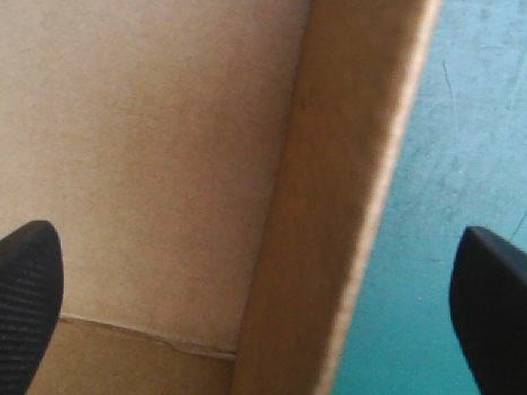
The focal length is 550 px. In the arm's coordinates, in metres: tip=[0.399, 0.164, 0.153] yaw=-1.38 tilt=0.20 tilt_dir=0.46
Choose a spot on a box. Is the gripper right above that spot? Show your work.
Box: at (107, 78)
Spot straight below the gripper: (266, 175)
Offset right in the image ≈ -0.054 m
Offset up in the image ≈ 0.033 m
Image right, in the arm's axes = (cos(yaw), sin(yaw)) = (cos(-1.38), sin(-1.38)) = (0.190, -0.982)
Image up, in the arm's axes = (-sin(yaw), cos(yaw)) = (0.982, 0.190)
Move = offset right · image right + offset up · image up = -0.054 · (0.190, -0.982) + 0.033 · (0.982, 0.190) = (0.022, 0.059) m
Target = tip + move = (0.399, 0.164) + (0.022, 0.059) = (0.421, 0.223) m
Length of the move = √(0.022² + 0.059²) = 0.063 m
Lined up (within 0.02 m)? 0.063 ≥ 0.02, so no
